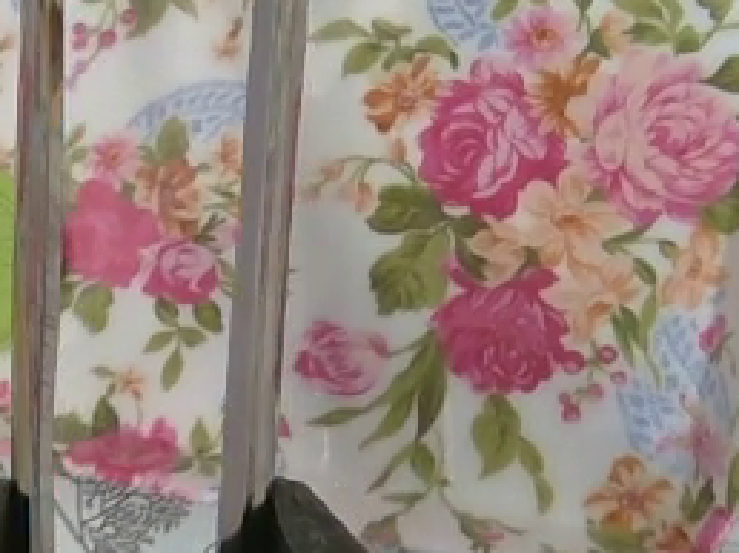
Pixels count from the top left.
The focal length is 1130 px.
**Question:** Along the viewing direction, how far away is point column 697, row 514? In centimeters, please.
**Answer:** roughly 21.8 centimeters

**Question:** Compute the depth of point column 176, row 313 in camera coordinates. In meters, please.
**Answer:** roughly 0.251 meters

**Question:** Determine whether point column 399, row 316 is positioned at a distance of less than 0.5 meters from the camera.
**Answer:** yep

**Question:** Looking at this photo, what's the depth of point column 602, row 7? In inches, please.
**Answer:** roughly 9.7 inches

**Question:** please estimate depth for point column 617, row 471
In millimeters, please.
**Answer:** roughly 230 millimeters

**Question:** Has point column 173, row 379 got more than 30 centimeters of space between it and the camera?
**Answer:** nope

